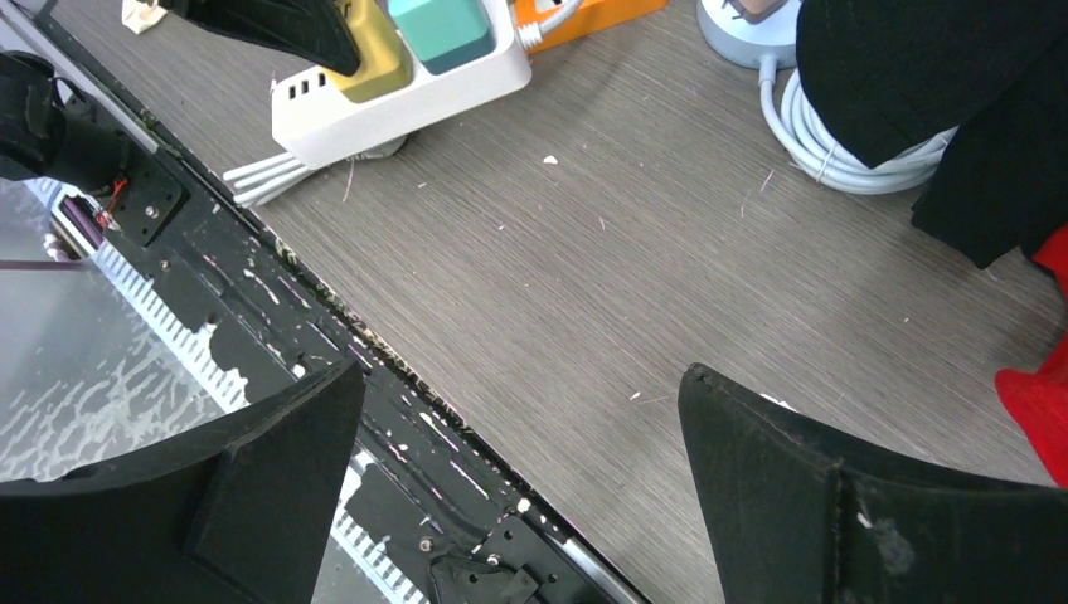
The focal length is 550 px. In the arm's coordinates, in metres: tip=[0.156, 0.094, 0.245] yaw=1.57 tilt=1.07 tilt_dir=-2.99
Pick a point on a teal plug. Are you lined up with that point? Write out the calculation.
Teal plug: pixel (446, 28)
Spot straight below the gripper: (613, 391)
Error right in the picture ≈ -0.062 m
Error up in the picture ≈ 0.180 m
Picture right, in the arm's axes = (cos(yaw), sin(yaw)) = (cos(1.57), sin(1.57)) = (0.001, 1.000)
Picture up, in the arm's axes = (-sin(yaw), cos(yaw)) = (-1.000, 0.001)
Move = error right × picture right + error up × picture up = -0.062 × (0.001, 1.000) + 0.180 × (-1.000, 0.001) = (-0.180, -0.062) m
Target = tip + move = (0.156, 0.094) + (-0.180, -0.062) = (-0.024, 0.032) m
Length of the move = √((-0.180)² + (-0.062)²) = 0.190 m
Lined up (within 0.02 m)? 0.190 ≥ 0.02, so no
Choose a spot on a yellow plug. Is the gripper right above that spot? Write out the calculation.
Yellow plug: pixel (383, 74)
Spot straight below the gripper: (613, 391)
Error right in the picture ≈ -0.104 m
Error up in the picture ≈ 0.168 m
Picture right, in the arm's axes = (cos(yaw), sin(yaw)) = (cos(1.57), sin(1.57)) = (0.001, 1.000)
Picture up, in the arm's axes = (-sin(yaw), cos(yaw)) = (-1.000, 0.001)
Move = error right × picture right + error up × picture up = -0.104 × (0.001, 1.000) + 0.168 × (-1.000, 0.001) = (-0.168, -0.104) m
Target = tip + move = (0.156, 0.094) + (-0.168, -0.104) = (-0.012, -0.010) m
Length of the move = √((-0.168)² + (-0.104)²) = 0.198 m
Lined up (within 0.02 m)? 0.198 ≥ 0.02, so no
